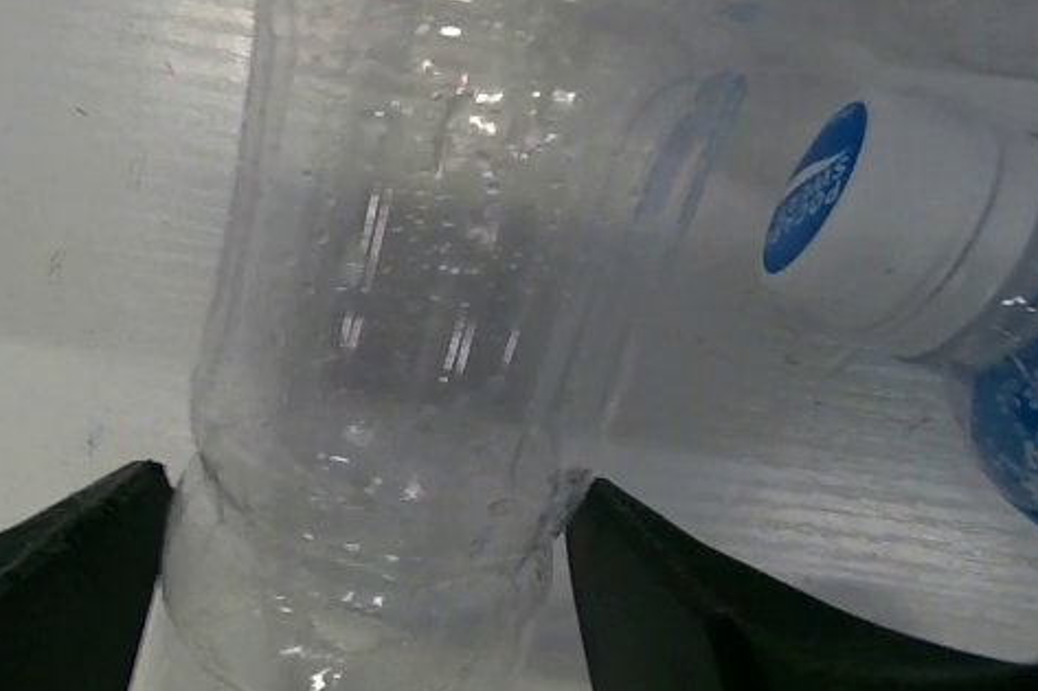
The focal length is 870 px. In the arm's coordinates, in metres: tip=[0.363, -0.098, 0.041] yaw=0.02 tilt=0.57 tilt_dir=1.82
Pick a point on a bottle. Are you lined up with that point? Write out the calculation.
Bottle: pixel (483, 134)
Going straight down, the gripper lands at: (371, 470)
Error right in the image ≈ 0.017 m
Error up in the image ≈ 0.059 m
Image right, in the arm's axes = (cos(yaw), sin(yaw)) = (cos(0.02), sin(0.02)) = (1.000, 0.020)
Image up, in the arm's axes = (-sin(yaw), cos(yaw)) = (-0.020, 1.000)
Move = error right × image right + error up × image up = 0.017 × (1.000, 0.020) + 0.059 × (-0.020, 1.000) = (0.016, 0.059) m
Goal = tip + move = (0.363, -0.098) + (0.016, 0.059) = (0.379, -0.039) m
Distance to move = √(0.016² + 0.059²) = 0.061 m
Lined up (within 0.02 m)? 0.061 ≥ 0.02, so no
